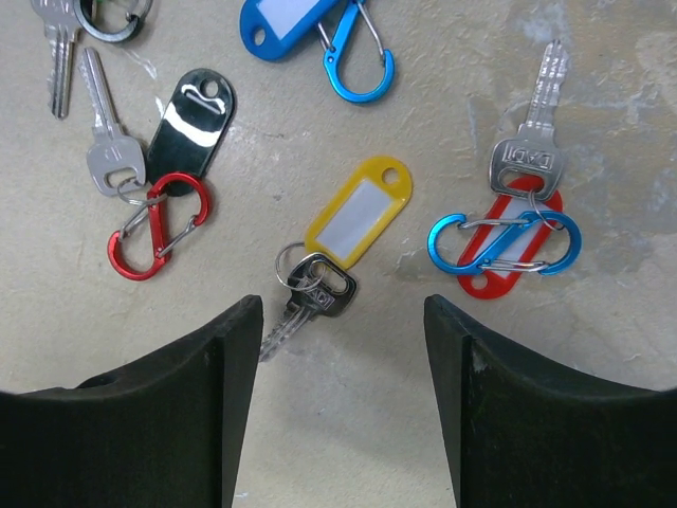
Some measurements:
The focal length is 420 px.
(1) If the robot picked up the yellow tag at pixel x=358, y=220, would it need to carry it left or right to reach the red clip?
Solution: Left.
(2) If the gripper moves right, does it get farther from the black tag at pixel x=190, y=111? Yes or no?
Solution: Yes.
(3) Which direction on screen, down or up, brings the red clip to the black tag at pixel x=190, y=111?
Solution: Up.
